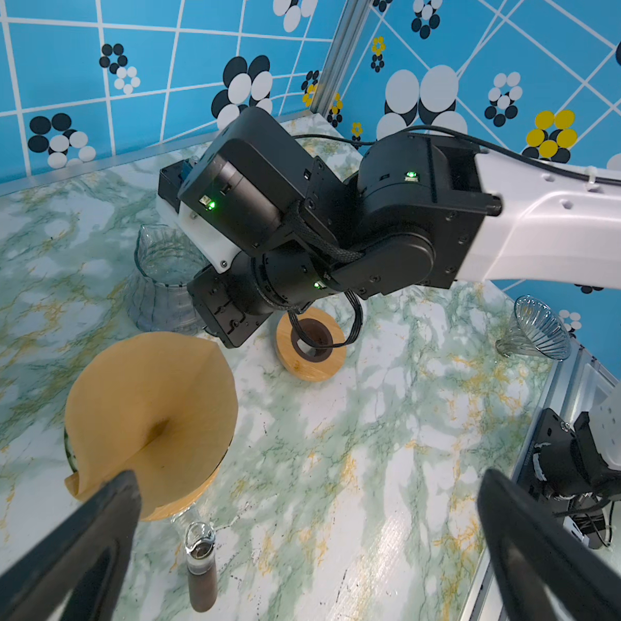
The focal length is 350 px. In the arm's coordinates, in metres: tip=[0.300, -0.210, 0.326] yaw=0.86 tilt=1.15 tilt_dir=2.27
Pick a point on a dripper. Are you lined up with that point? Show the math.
Dripper: at (180, 506)
Going straight down, the gripper lands at: (205, 543)
Gap right in the picture ≈ -0.026 m
Gap up in the picture ≈ 0.010 m
Picture right, in the arm's axes = (cos(yaw), sin(yaw)) = (cos(0.86), sin(0.86)) = (0.652, 0.758)
Picture up, in the arm's axes = (-sin(yaw), cos(yaw)) = (-0.758, 0.652)
Move = gap right × picture right + gap up × picture up = -0.026 × (0.652, 0.758) + 0.010 × (-0.758, 0.652) = (-0.025, -0.013) m
Target = tip + move = (0.300, -0.210) + (-0.025, -0.013) = (0.275, -0.223) m
Distance to move = √((-0.025)² + (-0.013)²) = 0.028 m
Lined up (within 0.02 m)? 0.028 ≥ 0.02, so no
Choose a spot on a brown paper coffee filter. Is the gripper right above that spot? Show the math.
Brown paper coffee filter: at (154, 414)
Going straight down, the gripper lands at: (205, 543)
Gap right in the picture ≈ -0.052 m
Gap up in the picture ≈ 0.070 m
Picture right, in the arm's axes = (cos(yaw), sin(yaw)) = (cos(0.86), sin(0.86)) = (0.652, 0.758)
Picture up, in the arm's axes = (-sin(yaw), cos(yaw)) = (-0.758, 0.652)
Move = gap right × picture right + gap up × picture up = -0.052 × (0.652, 0.758) + 0.070 × (-0.758, 0.652) = (-0.087, 0.006) m
Target = tip + move = (0.300, -0.210) + (-0.087, 0.006) = (0.213, -0.204) m
Distance to move = √((-0.087)² + 0.006²) = 0.087 m
Lined up (within 0.02 m)? 0.087 ≥ 0.02, so no
